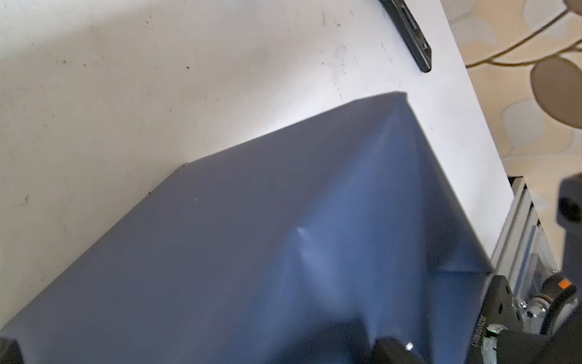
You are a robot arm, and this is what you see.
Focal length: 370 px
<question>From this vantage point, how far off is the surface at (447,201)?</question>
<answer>14 centimetres</answer>
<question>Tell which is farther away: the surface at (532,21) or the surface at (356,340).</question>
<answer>The surface at (532,21)</answer>
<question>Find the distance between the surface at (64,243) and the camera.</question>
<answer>16 centimetres</answer>
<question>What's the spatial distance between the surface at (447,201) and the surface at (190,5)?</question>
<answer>19 centimetres</answer>
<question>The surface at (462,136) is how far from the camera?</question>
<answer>55 centimetres</answer>
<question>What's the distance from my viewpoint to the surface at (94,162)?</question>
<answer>17 centimetres</answer>
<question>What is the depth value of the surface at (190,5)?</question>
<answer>23 centimetres</answer>
